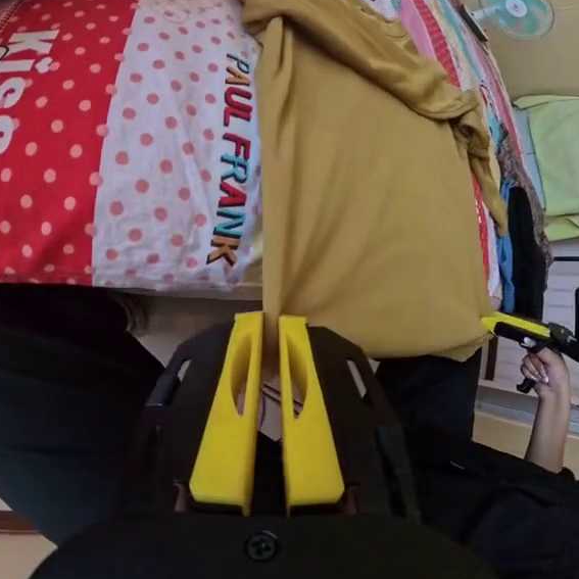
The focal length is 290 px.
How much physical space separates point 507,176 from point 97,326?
0.880m

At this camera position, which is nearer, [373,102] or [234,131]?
[234,131]

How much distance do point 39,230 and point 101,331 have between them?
0.101 metres

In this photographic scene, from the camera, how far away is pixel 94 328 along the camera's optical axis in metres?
0.187

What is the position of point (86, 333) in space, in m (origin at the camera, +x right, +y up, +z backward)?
(-0.148, -0.028, -0.176)

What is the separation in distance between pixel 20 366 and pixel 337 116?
289 millimetres

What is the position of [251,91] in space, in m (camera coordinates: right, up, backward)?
(-0.024, 0.140, -0.178)

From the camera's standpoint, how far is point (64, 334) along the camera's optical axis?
0.515 ft

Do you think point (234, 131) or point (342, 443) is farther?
point (234, 131)

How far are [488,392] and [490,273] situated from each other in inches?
59.73

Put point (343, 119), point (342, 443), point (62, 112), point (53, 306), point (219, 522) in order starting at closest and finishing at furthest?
point (219, 522) < point (342, 443) < point (62, 112) < point (53, 306) < point (343, 119)

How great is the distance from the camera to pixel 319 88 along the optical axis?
21.1cm

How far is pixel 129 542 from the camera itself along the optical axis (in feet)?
0.120

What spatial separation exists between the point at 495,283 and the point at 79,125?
63.5 centimetres

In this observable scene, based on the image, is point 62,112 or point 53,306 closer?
point 62,112

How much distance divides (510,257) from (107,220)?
0.674 metres

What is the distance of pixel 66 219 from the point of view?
0.399 ft

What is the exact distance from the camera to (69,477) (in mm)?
113

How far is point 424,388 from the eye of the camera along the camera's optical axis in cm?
38.3

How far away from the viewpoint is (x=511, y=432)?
1081 millimetres

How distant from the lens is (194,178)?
0.158 m

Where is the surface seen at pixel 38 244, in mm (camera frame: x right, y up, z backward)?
(-134, 29, -118)

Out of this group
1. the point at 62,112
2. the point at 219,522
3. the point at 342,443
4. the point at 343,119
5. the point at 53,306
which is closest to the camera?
the point at 219,522
